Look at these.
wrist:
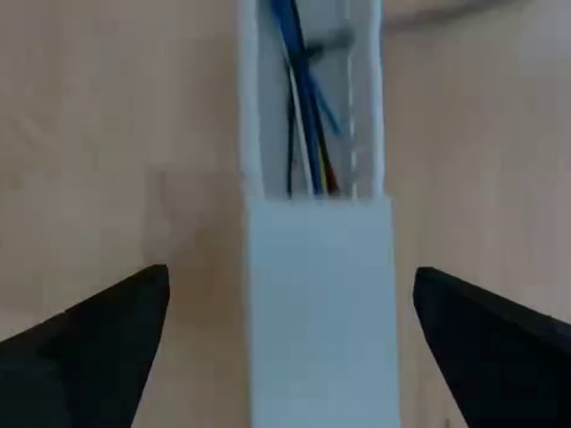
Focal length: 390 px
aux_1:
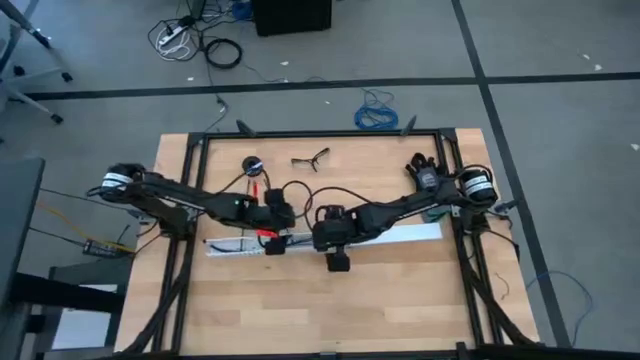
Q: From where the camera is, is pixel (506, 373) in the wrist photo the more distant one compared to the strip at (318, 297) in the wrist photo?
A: No
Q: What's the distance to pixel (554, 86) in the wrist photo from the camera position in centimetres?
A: 22.3
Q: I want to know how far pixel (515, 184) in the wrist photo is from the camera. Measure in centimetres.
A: 21.3
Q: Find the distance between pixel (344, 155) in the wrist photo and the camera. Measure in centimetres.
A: 19.7
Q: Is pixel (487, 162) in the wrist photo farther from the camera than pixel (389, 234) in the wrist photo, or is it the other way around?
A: pixel (487, 162) in the wrist photo
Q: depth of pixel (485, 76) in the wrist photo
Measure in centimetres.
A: 21.7
